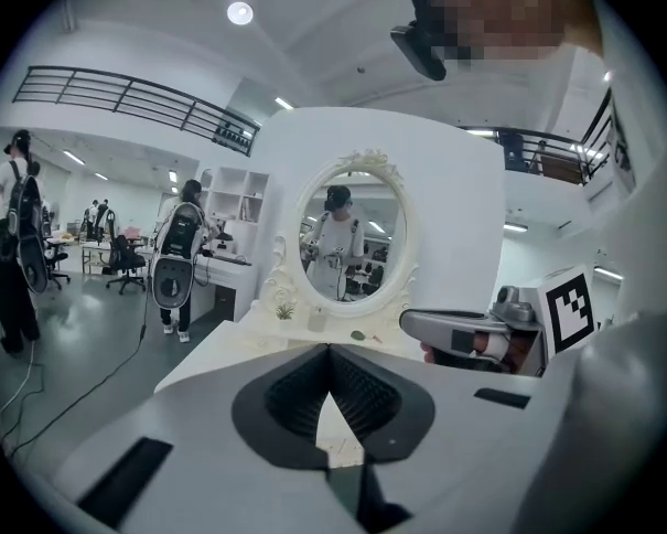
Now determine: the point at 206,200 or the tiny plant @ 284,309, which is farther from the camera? point at 206,200
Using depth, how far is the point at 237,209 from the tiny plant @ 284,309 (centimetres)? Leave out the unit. 176.3
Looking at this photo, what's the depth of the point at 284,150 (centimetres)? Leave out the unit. 197.1
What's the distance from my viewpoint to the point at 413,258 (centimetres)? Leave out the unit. 68.8
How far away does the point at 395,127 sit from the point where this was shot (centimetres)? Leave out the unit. 102.4
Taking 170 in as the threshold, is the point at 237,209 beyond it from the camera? No.
